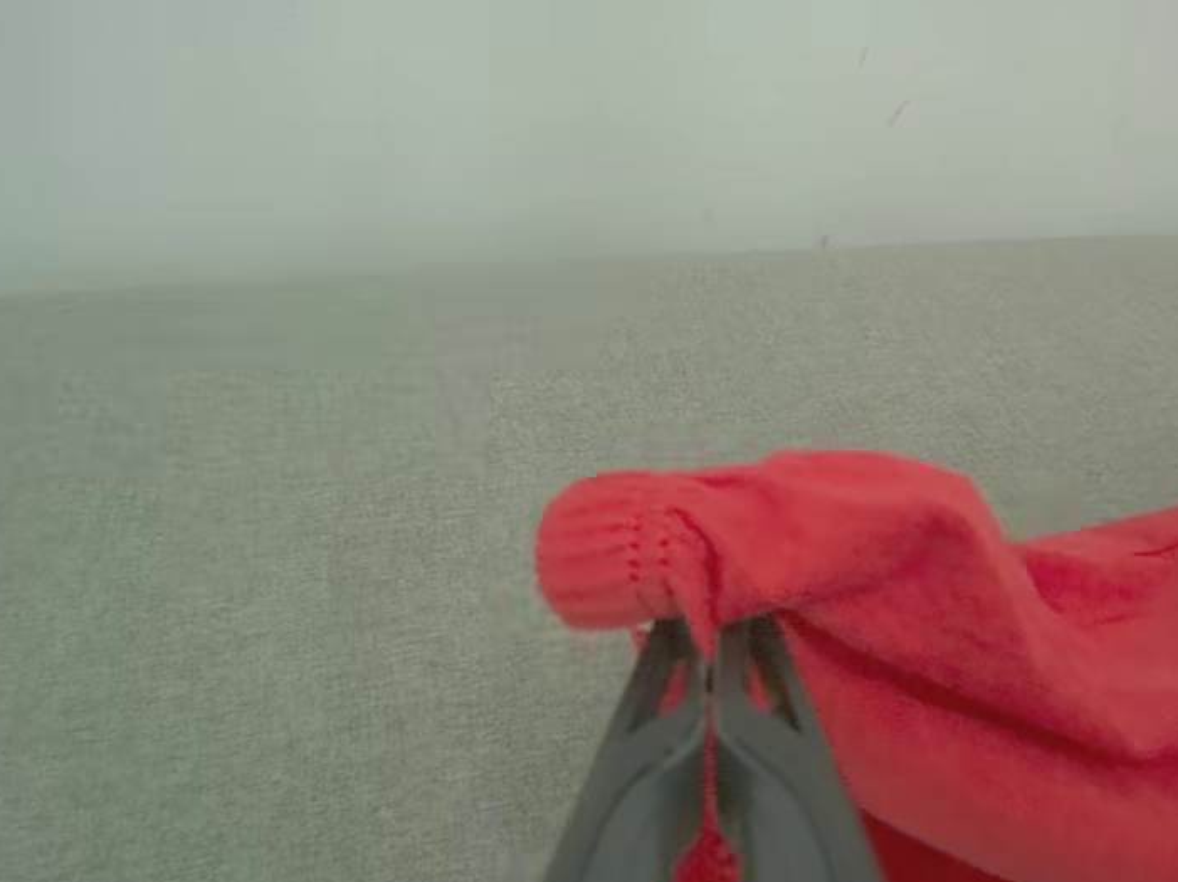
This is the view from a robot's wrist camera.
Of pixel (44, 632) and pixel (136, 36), pixel (136, 36) is higher.
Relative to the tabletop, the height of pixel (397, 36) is 31 mm.
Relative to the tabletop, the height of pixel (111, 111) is 0 mm.
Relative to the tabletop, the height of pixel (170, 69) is 20 mm.
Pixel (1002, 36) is 27 mm above the tabletop.
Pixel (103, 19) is 45 mm above the tabletop.
